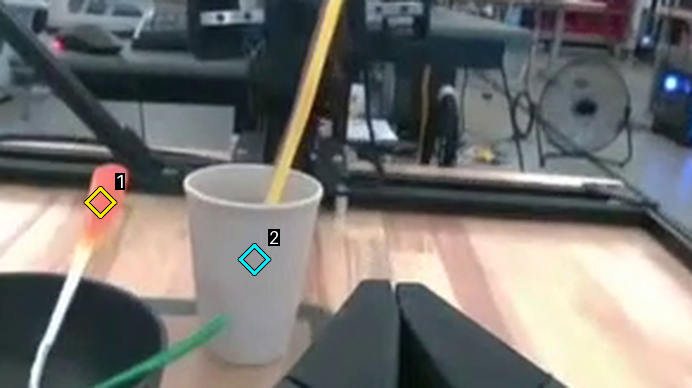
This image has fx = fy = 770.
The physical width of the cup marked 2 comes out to 68 mm.
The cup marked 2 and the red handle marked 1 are 90 mm apart.
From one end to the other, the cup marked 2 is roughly 125 mm.
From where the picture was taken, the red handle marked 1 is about 413 mm away.
